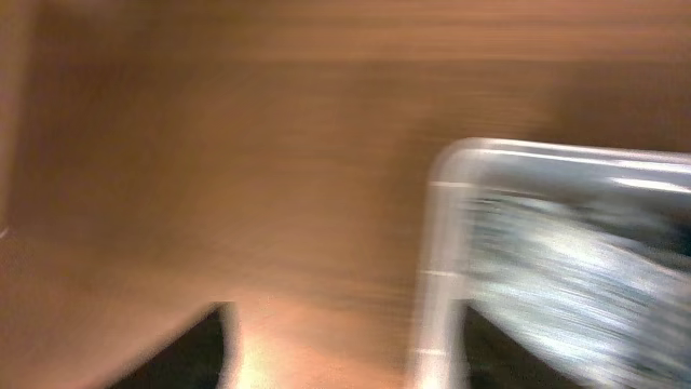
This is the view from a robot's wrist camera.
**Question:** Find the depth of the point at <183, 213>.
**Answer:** 0.440 m.

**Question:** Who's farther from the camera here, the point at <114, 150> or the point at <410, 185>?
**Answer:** The point at <114, 150>.

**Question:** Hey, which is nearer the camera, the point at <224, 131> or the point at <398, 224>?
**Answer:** The point at <398, 224>.

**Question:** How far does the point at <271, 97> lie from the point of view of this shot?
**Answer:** 0.418 m.

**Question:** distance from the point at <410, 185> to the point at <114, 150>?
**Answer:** 0.406 m.

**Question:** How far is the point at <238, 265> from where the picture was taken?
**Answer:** 0.414 m.

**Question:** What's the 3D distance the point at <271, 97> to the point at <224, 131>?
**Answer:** 0.074 m.

